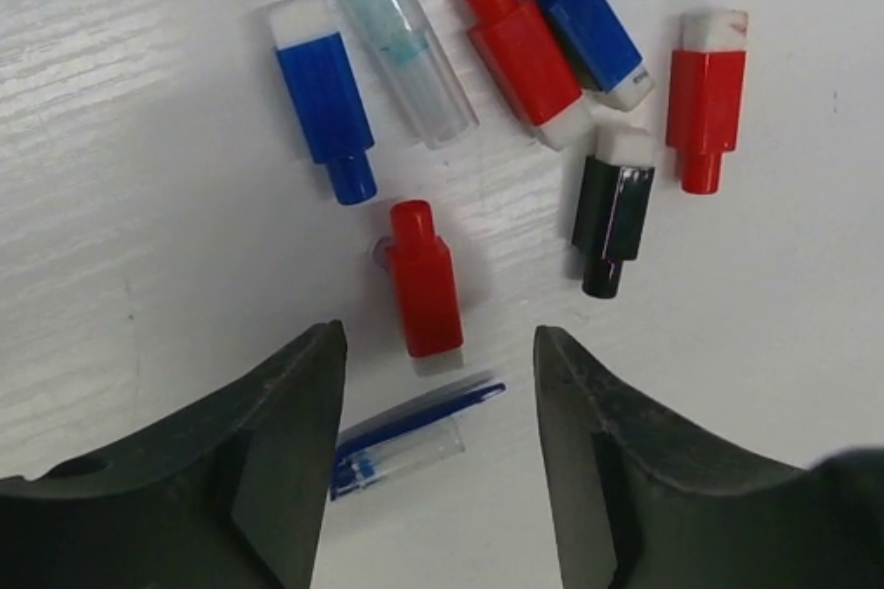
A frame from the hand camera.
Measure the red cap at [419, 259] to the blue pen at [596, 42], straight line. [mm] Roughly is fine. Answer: 58
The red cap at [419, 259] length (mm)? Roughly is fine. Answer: 35
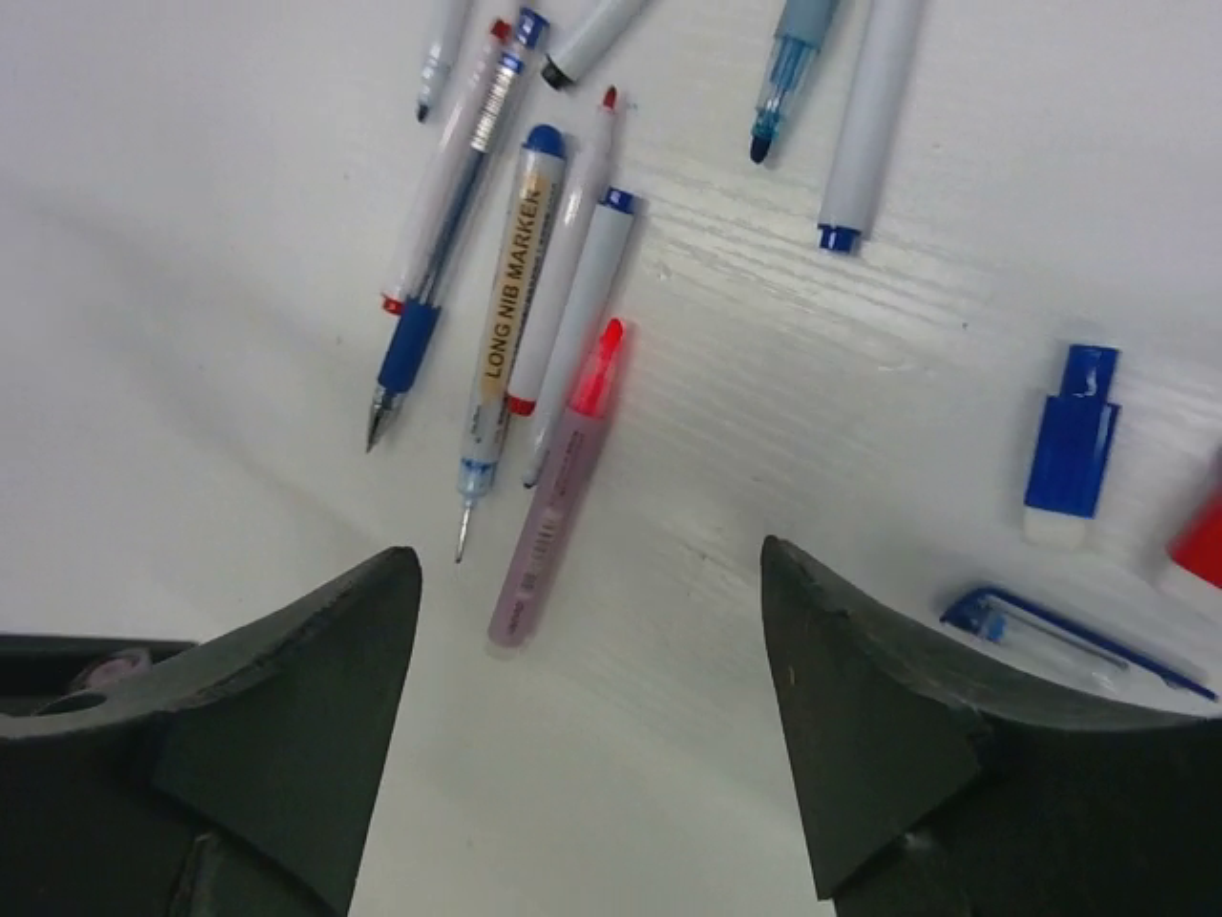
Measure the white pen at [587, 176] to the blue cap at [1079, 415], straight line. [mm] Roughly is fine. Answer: 127
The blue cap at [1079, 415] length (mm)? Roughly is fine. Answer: 32
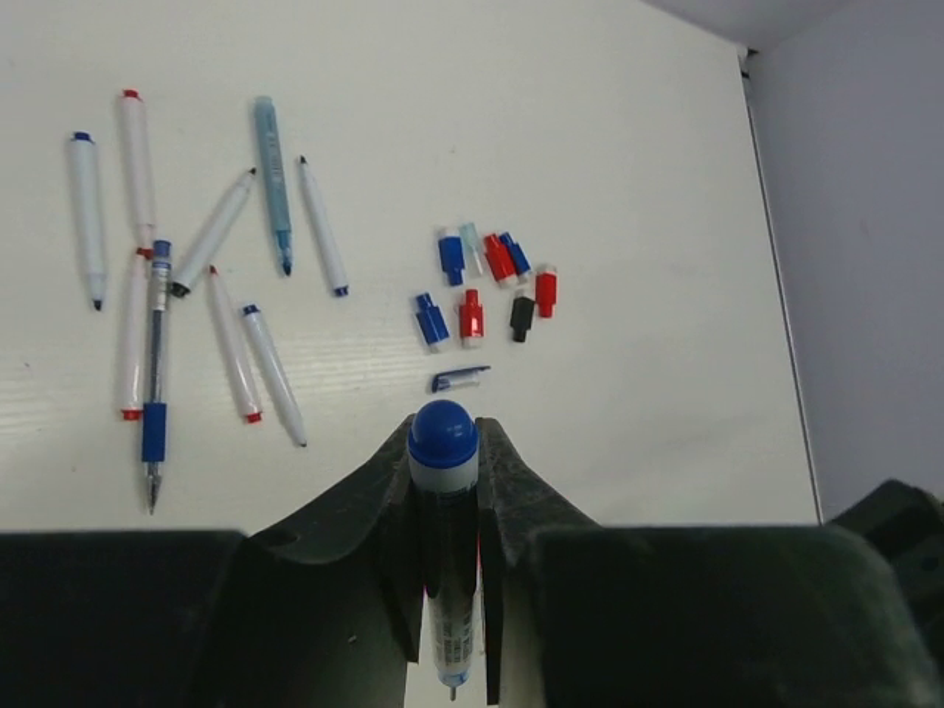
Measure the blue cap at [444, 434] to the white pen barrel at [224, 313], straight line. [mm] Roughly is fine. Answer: 249
